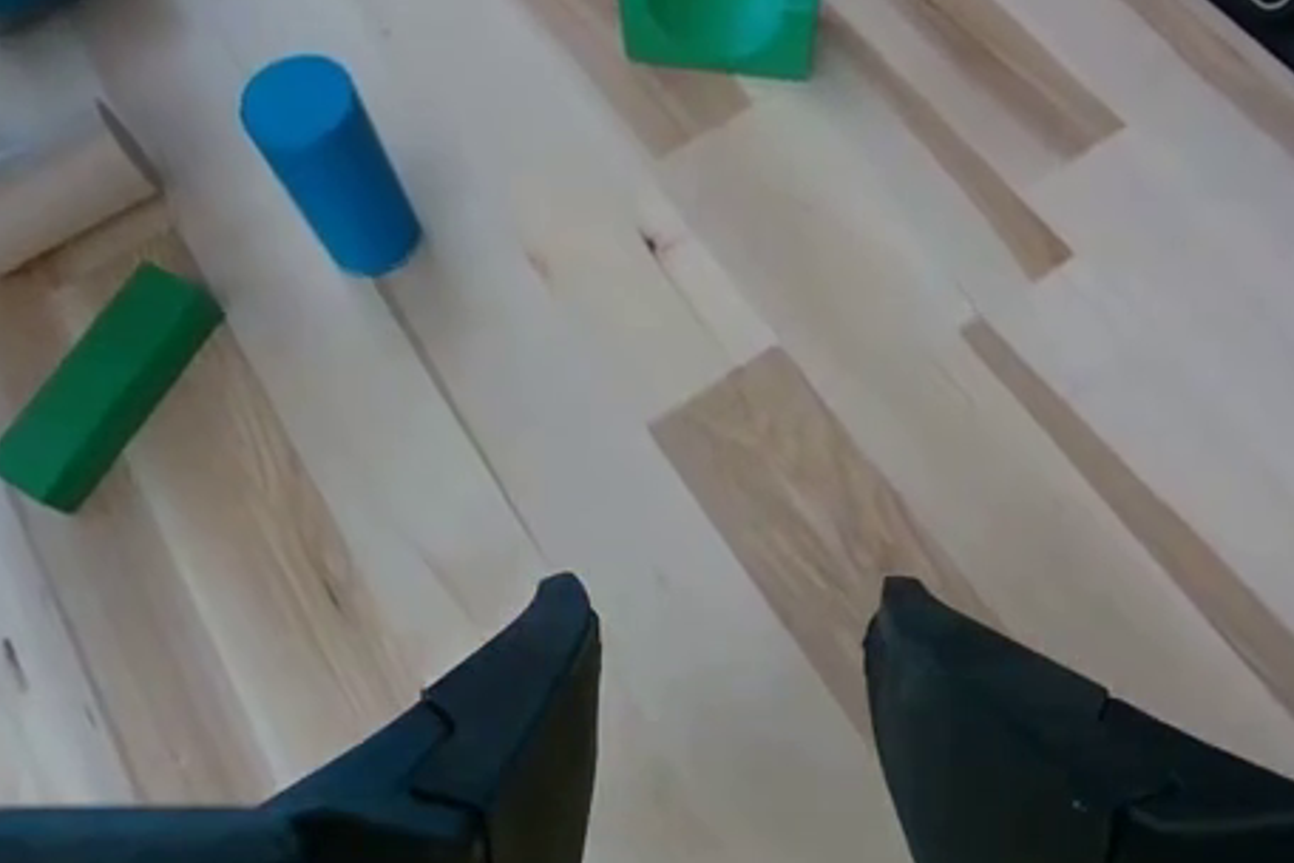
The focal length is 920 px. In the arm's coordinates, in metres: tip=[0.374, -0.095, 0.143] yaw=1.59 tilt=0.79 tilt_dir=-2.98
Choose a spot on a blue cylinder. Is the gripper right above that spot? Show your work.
Blue cylinder: at (333, 166)
Spot straight below the gripper: (761, 762)
Error right in the image: about -0.100 m
Error up in the image: about 0.140 m
Image right, in the arm's axes = (cos(yaw), sin(yaw)) = (cos(1.59), sin(1.59)) = (-0.019, 1.000)
Image up, in the arm's axes = (-sin(yaw), cos(yaw)) = (-1.000, -0.019)
Move = error right * image right + error up * image up = -0.100 * (-0.019, 1.000) + 0.140 * (-1.000, -0.019) = (-0.138, -0.103) m
New position = tip + move = (0.374, -0.095) + (-0.138, -0.103) = (0.236, -0.198) m
Distance to move = sqrt((-0.138)^2 + (-0.103)^2) = 0.172 m
Lined up (within 0.02 m)? 0.172 >= 0.02, so no
